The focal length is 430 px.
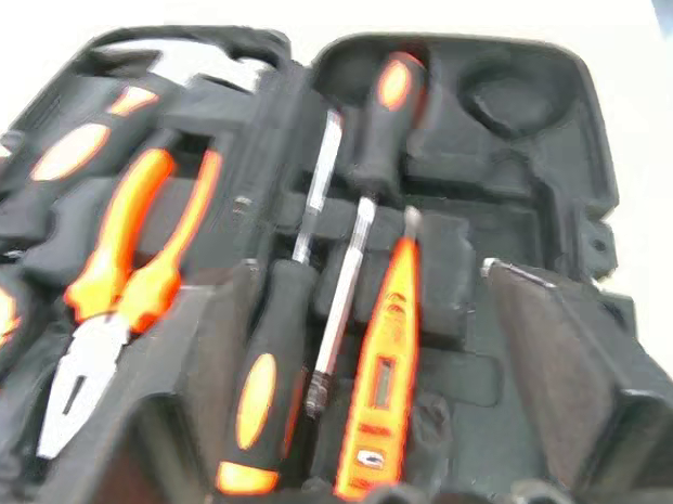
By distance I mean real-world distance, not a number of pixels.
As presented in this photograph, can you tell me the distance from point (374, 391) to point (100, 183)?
0.16 metres

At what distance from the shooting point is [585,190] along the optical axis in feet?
0.57

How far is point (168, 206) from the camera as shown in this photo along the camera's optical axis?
0.653 feet

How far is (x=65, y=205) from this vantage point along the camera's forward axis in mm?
196

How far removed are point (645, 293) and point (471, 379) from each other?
0.284 ft

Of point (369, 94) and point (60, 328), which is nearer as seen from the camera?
point (60, 328)

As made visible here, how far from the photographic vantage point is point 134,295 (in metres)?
0.17

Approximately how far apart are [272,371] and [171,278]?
58 mm

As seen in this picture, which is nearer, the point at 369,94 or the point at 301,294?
the point at 301,294

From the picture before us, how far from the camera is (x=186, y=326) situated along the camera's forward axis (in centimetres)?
7.6

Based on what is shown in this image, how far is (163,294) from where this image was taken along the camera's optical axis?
0.554ft

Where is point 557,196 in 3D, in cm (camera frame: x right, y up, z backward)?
(9.0, 2.2, -17.3)

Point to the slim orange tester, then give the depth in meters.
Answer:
(383,384), 0.138 meters

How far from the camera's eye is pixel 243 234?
177 mm

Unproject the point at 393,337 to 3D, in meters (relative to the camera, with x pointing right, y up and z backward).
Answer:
(0.019, -0.029, -0.146)

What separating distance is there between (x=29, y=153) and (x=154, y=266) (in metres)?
0.11

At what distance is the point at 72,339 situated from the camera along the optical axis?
0.544 feet

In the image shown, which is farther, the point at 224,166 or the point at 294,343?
the point at 224,166
